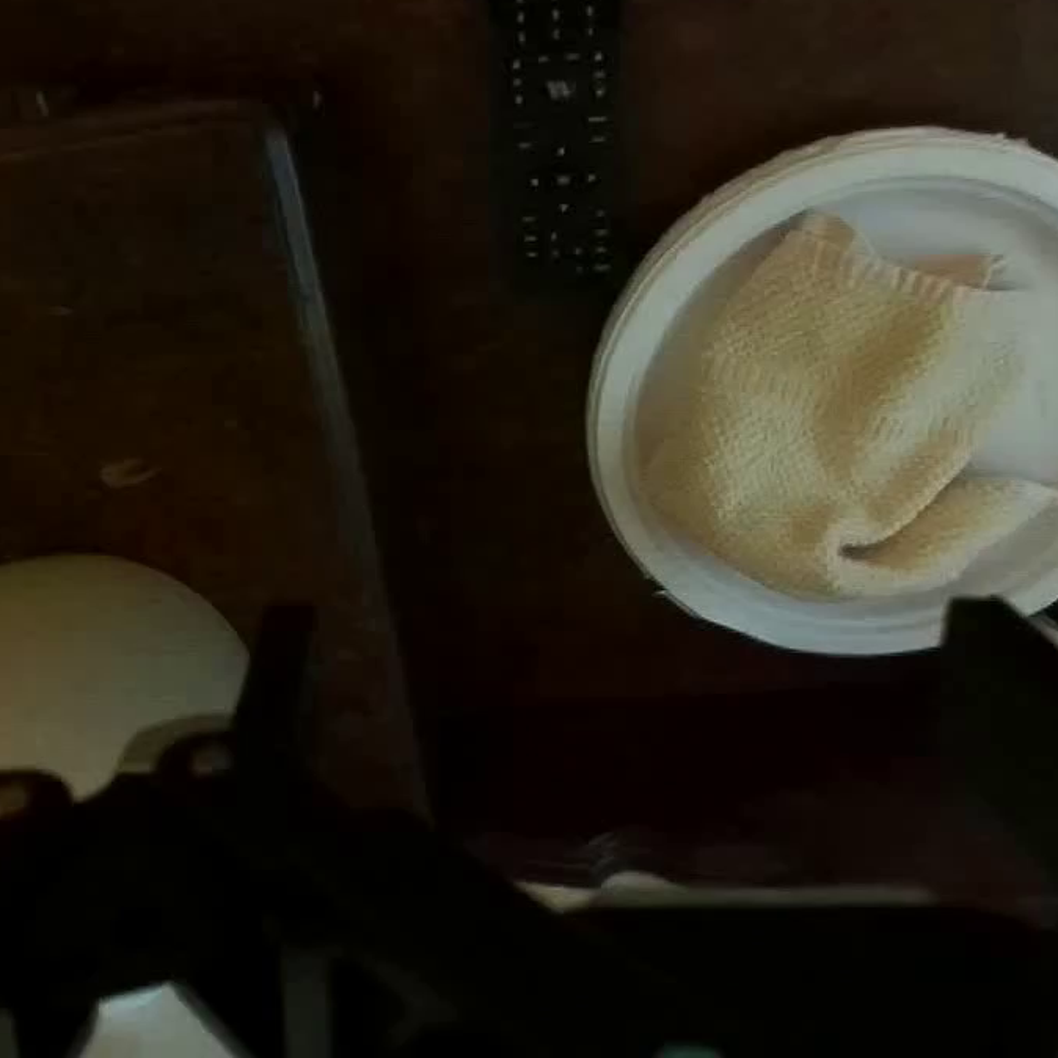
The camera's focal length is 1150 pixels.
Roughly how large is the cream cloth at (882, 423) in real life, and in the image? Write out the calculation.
Physical size ≈ 18.4 cm
Edge pixels: (706, 341), (1051, 503)
Size in pixels = sqrt((1051 - 706)^2 + (503 - 341)^2) = 381 px
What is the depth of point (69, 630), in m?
0.43
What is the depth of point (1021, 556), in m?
0.55
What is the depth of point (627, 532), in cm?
56.9
